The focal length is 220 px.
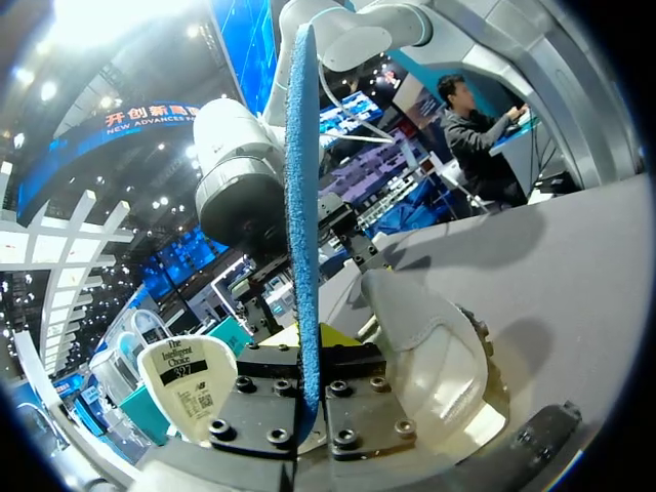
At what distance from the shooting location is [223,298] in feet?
19.650

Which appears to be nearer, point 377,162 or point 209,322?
point 377,162

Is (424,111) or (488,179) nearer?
(488,179)

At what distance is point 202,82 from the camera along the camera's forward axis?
3.098 m

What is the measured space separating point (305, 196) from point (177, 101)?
17.086 feet

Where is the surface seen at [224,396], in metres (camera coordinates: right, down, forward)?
(-0.066, 0.104, 0.112)

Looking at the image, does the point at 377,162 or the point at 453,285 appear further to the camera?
the point at 377,162

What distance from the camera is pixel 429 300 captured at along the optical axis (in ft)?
0.289

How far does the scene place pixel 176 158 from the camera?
4.038m

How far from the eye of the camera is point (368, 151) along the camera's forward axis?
2493mm

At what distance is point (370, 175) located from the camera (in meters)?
2.474

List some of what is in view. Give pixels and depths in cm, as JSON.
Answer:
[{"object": "insole", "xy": [299, 196], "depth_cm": 6.0}, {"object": "shoe", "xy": [426, 350], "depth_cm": 7.6}]

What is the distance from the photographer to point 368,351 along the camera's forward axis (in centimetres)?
8.0

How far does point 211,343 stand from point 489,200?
156.5 centimetres

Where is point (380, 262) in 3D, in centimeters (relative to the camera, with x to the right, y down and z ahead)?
(4.3, 1.3, 15.1)

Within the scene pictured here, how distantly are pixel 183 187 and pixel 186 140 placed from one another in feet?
5.136

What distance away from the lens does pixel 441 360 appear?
7.3cm

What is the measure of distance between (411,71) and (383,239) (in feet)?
6.684
